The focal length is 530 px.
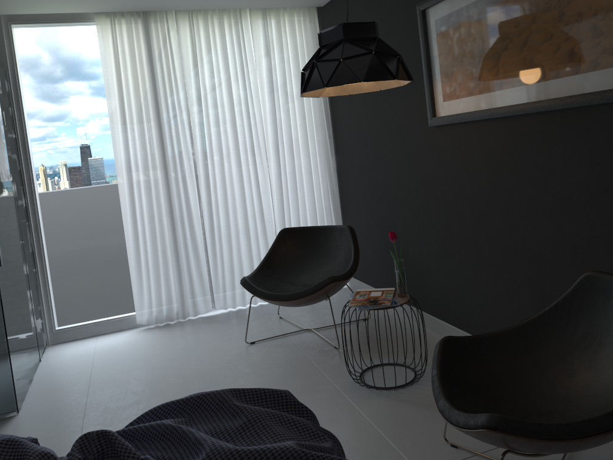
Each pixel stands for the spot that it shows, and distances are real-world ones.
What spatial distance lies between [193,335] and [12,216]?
4.91 ft

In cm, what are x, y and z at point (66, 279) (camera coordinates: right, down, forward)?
(-188, 38, 423)

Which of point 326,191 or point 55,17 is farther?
point 326,191

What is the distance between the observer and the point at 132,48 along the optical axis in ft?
13.2

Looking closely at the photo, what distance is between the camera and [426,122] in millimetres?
3231

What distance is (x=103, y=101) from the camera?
4.16m

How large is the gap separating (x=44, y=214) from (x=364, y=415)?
2922mm

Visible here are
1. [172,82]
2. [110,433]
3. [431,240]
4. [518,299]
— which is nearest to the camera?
[110,433]

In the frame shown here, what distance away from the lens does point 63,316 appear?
14.0 feet

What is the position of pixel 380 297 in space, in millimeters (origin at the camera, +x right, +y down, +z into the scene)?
(399, 360, 2908)

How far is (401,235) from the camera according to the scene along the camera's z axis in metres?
3.78

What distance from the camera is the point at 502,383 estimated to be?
2103 mm

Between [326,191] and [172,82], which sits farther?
[326,191]

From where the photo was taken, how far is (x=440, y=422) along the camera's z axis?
2479mm

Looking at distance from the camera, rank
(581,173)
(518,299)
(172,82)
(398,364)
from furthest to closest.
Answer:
1. (172,82)
2. (398,364)
3. (518,299)
4. (581,173)

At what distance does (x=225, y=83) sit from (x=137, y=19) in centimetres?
84

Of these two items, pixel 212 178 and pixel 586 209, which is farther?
pixel 212 178

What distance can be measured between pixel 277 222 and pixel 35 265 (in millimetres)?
1918

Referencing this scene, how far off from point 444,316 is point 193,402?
224 centimetres

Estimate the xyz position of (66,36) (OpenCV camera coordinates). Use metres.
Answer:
(-1.86, -1.50, 4.02)

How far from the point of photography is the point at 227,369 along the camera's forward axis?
3342 mm

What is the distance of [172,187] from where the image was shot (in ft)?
14.2

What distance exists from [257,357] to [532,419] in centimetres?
192
